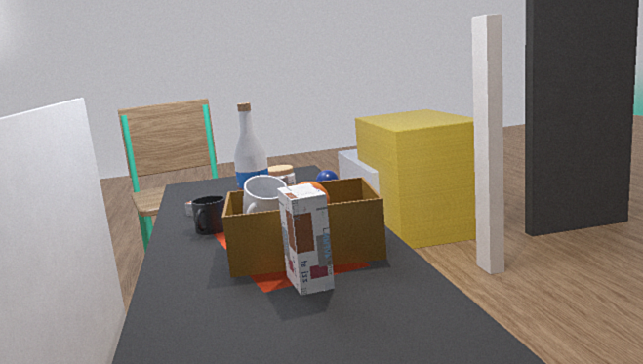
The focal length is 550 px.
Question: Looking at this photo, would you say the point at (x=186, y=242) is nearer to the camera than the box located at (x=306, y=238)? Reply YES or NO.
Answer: NO

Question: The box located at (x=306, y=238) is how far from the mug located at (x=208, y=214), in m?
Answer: 0.46 meters

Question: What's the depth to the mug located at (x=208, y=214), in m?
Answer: 1.29 meters

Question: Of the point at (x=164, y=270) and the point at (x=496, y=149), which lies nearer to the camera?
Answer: The point at (x=164, y=270)

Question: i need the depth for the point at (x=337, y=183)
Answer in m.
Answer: 1.21 meters

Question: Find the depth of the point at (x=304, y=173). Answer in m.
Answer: 1.90 meters

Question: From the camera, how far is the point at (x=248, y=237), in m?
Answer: 1.01 meters

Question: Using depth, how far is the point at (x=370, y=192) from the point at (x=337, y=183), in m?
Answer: 0.11 meters

